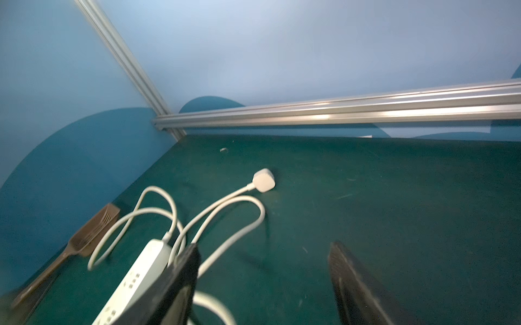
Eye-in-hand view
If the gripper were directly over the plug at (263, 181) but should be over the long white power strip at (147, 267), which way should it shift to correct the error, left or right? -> Left.
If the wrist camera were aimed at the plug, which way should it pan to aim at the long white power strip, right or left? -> Left.
